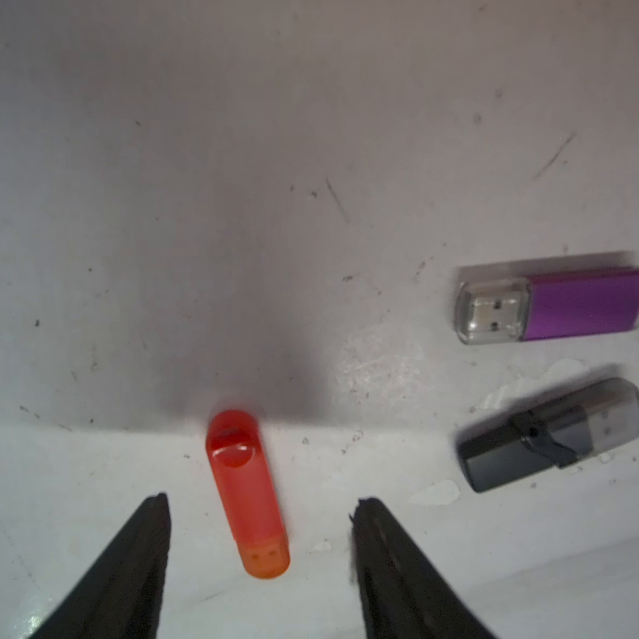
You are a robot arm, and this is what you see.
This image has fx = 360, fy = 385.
Operator: What is the lateral distance, with direction, from the gripper tips to the purple flash drive @ <565, 304>?
A. left by 0.080 m
B. right by 0.080 m
Robot: B
Operator: What's the lateral misalignment of the orange flash drive @ <244, 493> relative to the jaws?
Robot: Left by 0.008 m.
Operator: In this wrist-cam shot, is the dark grey flash drive @ <549, 437> on the left or the right side of the fingers?
A. left
B. right
Robot: B
Operator: After a 0.04 m push forward along its pointing axis, is the end effector still shy of the dark grey flash drive @ <549, 437>?
A. Yes
B. No
Robot: B
